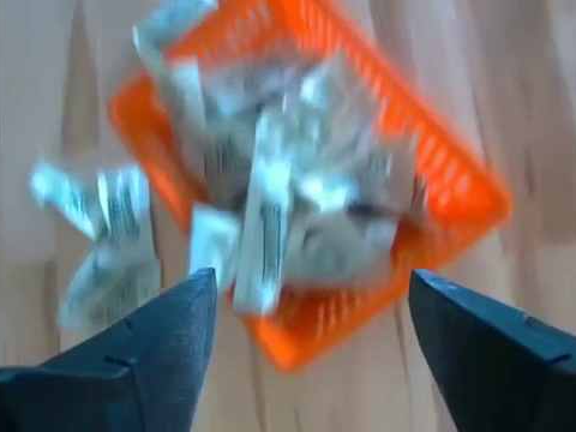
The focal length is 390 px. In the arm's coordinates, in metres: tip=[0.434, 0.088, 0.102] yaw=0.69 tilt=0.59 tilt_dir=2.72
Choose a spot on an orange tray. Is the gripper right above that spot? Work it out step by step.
Orange tray: pixel (318, 317)
Going straight down, the gripper lands at: (348, 283)
Offset right in the picture ≈ -0.016 m
Offset up in the picture ≈ -0.016 m
Picture right, in the arm's axes = (cos(yaw), sin(yaw)) = (cos(0.69), sin(0.69)) = (0.771, 0.637)
Picture up, in the arm's axes = (-sin(yaw), cos(yaw)) = (-0.637, 0.771)
Move = offset right * picture right + offset up * picture up = -0.016 * (0.771, 0.637) + (-0.016) * (-0.637, 0.771) = (-0.002, -0.023) m
Target = tip + move = (0.434, 0.088) + (-0.002, -0.023) = (0.432, 0.065) m
Distance to move = sqrt((-0.002)^2 + (-0.023)^2) = 0.023 m
Lined up (within 0.02 m)? 0.023 >= 0.02, so no
